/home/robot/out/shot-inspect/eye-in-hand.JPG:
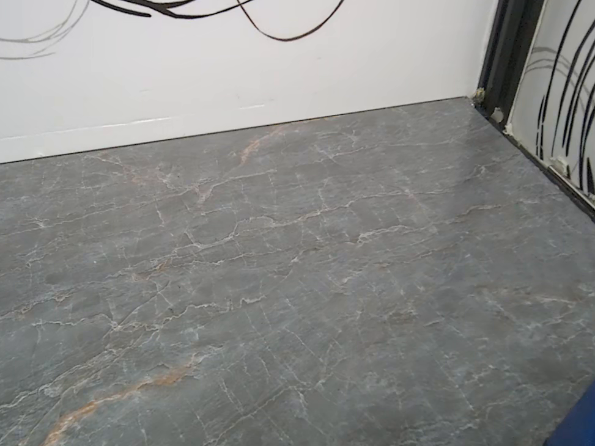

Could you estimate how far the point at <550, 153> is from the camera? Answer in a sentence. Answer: The camera sees the point at <550, 153> at a depth of 17in.
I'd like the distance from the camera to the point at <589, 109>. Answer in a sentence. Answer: The depth of the point at <589, 109> is 15in.
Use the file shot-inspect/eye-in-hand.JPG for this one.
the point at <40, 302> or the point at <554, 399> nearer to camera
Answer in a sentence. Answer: Of the point at <40, 302> and the point at <554, 399>, the shallower in depth is the point at <554, 399>.
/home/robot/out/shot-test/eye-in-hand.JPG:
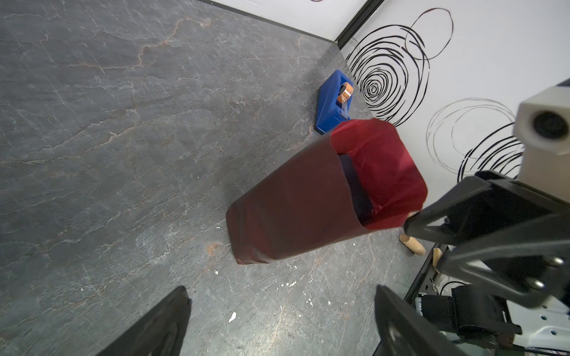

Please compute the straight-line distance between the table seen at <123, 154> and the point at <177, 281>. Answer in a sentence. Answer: The distance of the table seen at <123, 154> from the point at <177, 281> is about 6in.
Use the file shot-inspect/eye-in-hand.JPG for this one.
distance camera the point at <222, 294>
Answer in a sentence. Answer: Measured from the camera, the point at <222, 294> is 10in away.
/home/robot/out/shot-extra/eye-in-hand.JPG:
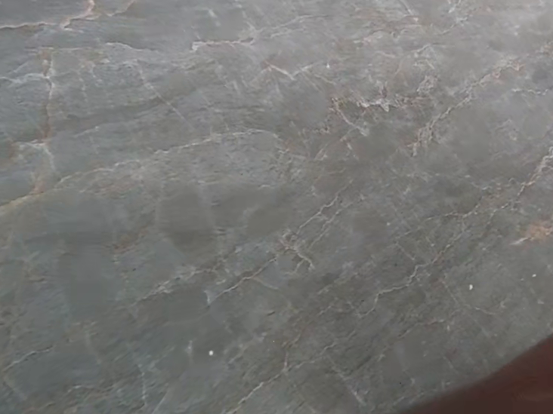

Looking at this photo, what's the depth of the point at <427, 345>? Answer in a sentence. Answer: The z-distance from the camera to the point at <427, 345> is 10in.
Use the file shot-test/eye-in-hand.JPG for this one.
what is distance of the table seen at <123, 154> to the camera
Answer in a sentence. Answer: The z-distance from the camera to the table seen at <123, 154> is 10in.
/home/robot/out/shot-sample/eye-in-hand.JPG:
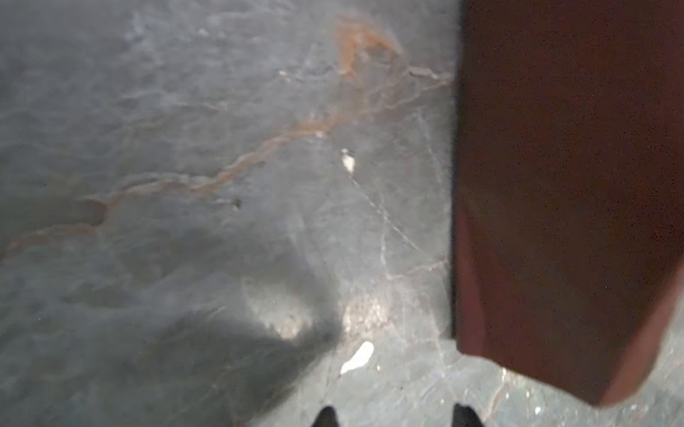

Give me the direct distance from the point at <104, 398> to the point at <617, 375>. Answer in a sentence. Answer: The distance of the point at <104, 398> from the point at <617, 375> is about 4in.
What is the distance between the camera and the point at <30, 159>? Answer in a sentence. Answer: From the lens, the point at <30, 159> is about 3in away.
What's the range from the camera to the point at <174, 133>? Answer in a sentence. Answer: The distance between the lens and the point at <174, 133> is 3in.
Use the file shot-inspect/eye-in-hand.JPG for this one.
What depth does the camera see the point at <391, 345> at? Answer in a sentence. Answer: The picture puts the point at <391, 345> at a depth of 9in.
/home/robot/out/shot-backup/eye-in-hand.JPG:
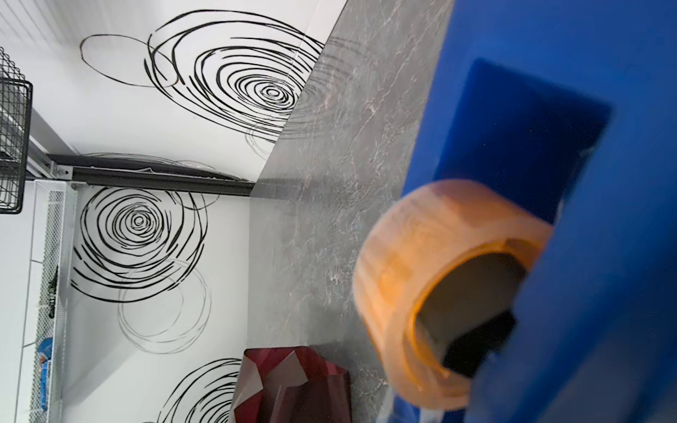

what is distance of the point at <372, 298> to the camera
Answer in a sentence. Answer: Seen from the camera, the point at <372, 298> lies at a depth of 3in.
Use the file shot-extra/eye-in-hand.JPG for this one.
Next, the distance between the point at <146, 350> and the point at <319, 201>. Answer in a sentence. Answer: From the point at <146, 350> to the point at <319, 201> it is 4in.
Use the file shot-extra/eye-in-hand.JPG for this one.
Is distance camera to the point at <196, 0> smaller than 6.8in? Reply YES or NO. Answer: NO
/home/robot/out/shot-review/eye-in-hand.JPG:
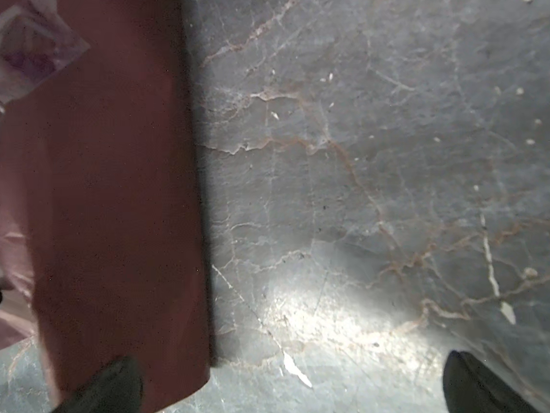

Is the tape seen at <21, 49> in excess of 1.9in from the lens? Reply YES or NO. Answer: YES
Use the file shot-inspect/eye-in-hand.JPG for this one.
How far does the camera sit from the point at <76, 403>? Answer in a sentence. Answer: The point at <76, 403> is at a depth of 8in.
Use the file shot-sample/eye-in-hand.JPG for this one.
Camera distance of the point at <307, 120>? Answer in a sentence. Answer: In camera coordinates, the point at <307, 120> has a depth of 4in.
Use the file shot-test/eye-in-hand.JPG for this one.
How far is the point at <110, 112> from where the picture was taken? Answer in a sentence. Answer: The estimated depth of the point at <110, 112> from the camera is 10in.
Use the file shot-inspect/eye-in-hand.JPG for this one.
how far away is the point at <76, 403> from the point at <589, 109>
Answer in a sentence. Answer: The Euclidean distance from the point at <589, 109> to the point at <76, 403> measures 18in.
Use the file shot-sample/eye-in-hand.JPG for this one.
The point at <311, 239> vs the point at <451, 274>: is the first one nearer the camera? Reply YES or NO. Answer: YES
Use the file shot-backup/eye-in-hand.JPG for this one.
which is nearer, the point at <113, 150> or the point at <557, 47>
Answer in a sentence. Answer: Out of the point at <113, 150> and the point at <557, 47>, closest to the camera is the point at <557, 47>.
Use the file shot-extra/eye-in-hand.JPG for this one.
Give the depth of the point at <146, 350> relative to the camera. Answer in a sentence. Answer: Judging by eye, the point at <146, 350> is 9in from the camera.
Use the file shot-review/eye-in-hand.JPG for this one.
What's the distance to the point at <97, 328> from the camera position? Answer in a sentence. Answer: From the lens, the point at <97, 328> is about 5in away.
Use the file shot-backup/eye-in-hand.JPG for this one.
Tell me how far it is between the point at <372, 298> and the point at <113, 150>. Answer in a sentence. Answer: Taking depth into account, the point at <372, 298> and the point at <113, 150> are 37in apart.
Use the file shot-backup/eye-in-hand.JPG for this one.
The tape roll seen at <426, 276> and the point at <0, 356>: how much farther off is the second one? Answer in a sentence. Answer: The depth gap between the tape roll seen at <426, 276> and the farther point at <0, 356> is 28in.
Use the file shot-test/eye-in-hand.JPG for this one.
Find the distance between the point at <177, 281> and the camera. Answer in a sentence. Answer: The estimated depth of the point at <177, 281> from the camera is 9in.
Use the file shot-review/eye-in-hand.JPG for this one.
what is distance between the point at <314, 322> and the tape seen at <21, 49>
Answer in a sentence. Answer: The point at <314, 322> and the tape seen at <21, 49> are 5in apart.
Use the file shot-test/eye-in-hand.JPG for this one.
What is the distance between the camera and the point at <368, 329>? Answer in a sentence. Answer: The camera is separated from the point at <368, 329> by 14in.
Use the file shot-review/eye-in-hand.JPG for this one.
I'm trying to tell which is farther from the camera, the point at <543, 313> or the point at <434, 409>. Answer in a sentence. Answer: Between the point at <543, 313> and the point at <434, 409>, the object deeper in the scene is the point at <434, 409>.
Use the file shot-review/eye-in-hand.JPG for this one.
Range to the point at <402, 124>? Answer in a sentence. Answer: The depth of the point at <402, 124> is 4in.
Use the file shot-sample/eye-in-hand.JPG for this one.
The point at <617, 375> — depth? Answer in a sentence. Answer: Looking through the camera, the point at <617, 375> is about 3in away.
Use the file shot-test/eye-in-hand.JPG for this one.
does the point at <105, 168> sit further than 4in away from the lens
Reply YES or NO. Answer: YES
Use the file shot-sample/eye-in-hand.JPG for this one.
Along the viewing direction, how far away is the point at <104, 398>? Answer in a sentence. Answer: Looking through the camera, the point at <104, 398> is about 4in away.
